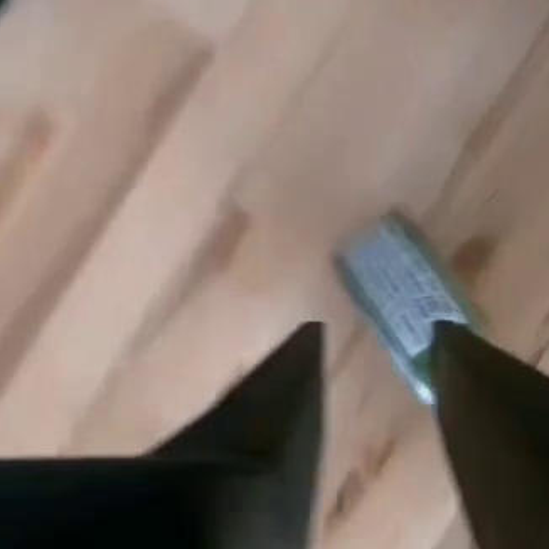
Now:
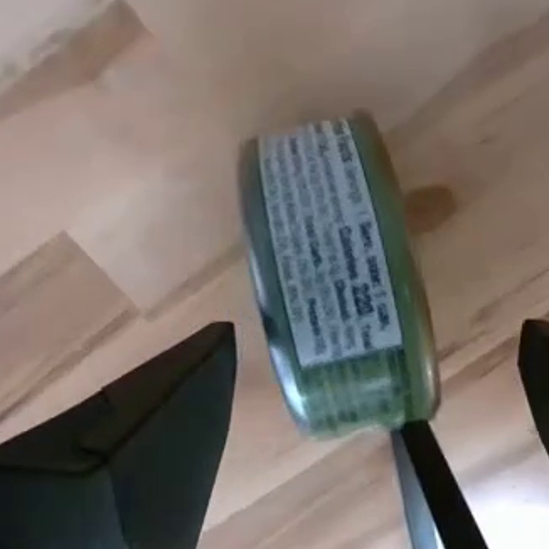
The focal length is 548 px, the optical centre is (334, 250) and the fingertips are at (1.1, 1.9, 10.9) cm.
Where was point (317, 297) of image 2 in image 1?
[405, 311]
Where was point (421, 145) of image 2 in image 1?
[451, 214]
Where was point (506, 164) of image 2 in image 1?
[515, 205]
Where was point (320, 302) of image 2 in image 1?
[408, 313]
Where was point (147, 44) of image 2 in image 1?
[255, 223]
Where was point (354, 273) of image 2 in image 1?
[421, 289]
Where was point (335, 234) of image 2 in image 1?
[402, 272]
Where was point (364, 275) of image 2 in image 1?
[428, 289]
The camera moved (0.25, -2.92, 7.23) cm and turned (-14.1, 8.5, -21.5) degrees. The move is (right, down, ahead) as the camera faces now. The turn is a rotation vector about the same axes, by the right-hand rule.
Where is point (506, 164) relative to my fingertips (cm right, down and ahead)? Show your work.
Match in image 1: (515, 205)
Lens distortion: small
With the camera's turn undone = (515, 205) rotated by (14.1, -8.5, 21.5) degrees = (464, 127)
Shift in x = 464 - 506 = -42 px
Pixels from centre = 464 - 334 = 130 px
Depth = (focal length * move right - pixels from centre * move ahead) / shift = (548 * 0.25 - 130 * 7.23) / (-42) = (137 - 939.9) / (-42) = -802.9 / (-42) = 19.1 cm
Right of the camera = (x - centre x) * depth / focal length = (506 - 334) * 19.1 / 548 = 6.0 cm
Down from the camera = (y - centre y) * depth / focal length = (164 - 250) * 19.1 / 548 = -3.0 cm
Offset = (right, down, depth) - fingertips = (6.0, -3.0, 19.1) - (1.1, 1.9, 10.9) = (4.9, -4.9, 8.2) cm
Would the fingertips close on that exact spot? no
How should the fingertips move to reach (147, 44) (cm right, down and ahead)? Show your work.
Match in image 1: (255, 223)
Lens distortion: small
With the camera's turn undone = (255, 223) rotated by (14.1, -8.5, 21.5) degrees = (208, 37)
Shift in x = 208 - 147 = 61 px
Pixels from centre = 208 - 334 = -126 px
Depth = (focal length * move right - pixels from centre * move ahead) / shift = (548 * 0.25 - (-126) * 7.23) / 61 = (137 - (-910.98)) / 61 = 1047.98 / 61 = 17.2 cm
Right of the camera = (x - centre x) * depth / focal length = (147 - 334) * 17.2 / 548 = -5.9 cm
Down from the camera = (y - centre y) * depth / focal length = (44 - 250) * 17.2 / 548 = -6.5 cm
Offset = (right, down, depth) - fingertips = (-5.9, -6.5, 17.2) - (1.1, 1.9, 10.9) = (-7.0, -8.4, 6.3) cm
Would the fingertips close on that exact spot? no
